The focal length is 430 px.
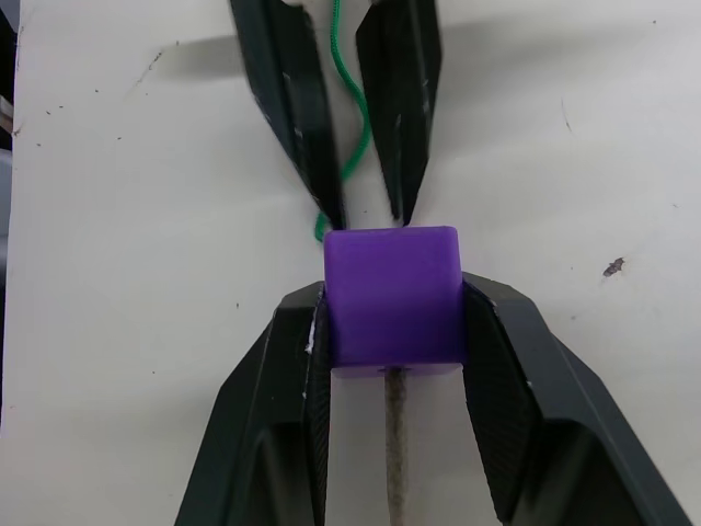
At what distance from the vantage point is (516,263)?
113 millimetres

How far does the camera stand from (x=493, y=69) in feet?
0.435

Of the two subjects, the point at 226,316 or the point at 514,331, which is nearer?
the point at 514,331

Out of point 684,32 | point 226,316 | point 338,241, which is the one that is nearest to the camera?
point 338,241

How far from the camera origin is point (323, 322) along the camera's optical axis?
3.16 inches

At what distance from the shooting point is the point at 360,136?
0.125 metres

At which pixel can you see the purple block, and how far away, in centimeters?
[393, 310], 8.4 centimeters

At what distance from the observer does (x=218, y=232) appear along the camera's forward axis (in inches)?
4.62

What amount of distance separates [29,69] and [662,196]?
200 mm

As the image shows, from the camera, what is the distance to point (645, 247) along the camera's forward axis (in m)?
0.115

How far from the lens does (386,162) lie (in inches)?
4.46

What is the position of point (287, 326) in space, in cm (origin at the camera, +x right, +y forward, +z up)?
(-1.1, 7.3, -1.1)

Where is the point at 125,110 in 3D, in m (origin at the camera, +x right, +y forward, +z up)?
(-0.070, 0.133, 0.047)

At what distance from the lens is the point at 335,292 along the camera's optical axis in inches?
3.40

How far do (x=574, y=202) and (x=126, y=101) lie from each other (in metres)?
0.138

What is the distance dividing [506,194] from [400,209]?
0.105 feet

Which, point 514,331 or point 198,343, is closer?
point 514,331
